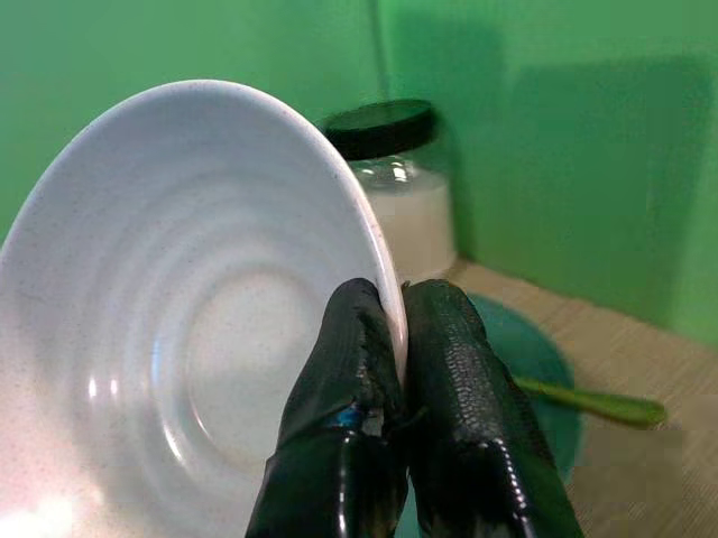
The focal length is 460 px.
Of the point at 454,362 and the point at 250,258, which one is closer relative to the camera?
the point at 454,362

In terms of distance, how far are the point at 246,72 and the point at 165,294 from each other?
287 mm

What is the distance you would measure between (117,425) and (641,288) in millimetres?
328

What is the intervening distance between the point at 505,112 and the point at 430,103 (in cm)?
6.8

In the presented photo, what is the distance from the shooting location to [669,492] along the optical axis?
23.4 cm

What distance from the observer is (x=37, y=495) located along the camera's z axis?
142 millimetres

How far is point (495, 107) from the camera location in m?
0.358

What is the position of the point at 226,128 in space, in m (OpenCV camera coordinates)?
(-0.037, -0.038, 0.126)

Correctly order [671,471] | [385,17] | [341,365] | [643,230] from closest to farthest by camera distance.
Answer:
[341,365], [671,471], [643,230], [385,17]

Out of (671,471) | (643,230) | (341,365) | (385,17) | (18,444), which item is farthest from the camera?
(385,17)

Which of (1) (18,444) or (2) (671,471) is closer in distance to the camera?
(1) (18,444)

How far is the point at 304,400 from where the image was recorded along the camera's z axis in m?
0.063

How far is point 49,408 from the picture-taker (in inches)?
6.02

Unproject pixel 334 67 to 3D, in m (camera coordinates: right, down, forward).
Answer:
(-0.023, -0.183, 0.423)

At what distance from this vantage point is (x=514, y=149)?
0.358m

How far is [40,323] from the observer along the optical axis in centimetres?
15.4

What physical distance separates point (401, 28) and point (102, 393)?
1.242 ft

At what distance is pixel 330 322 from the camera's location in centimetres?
7.5

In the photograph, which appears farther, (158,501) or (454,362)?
(158,501)

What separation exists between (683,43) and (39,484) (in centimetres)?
34.7

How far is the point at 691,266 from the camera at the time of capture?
0.286 meters

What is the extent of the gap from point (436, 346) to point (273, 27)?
391mm

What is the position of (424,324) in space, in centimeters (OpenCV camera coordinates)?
(1.1, 1.0, 7.5)
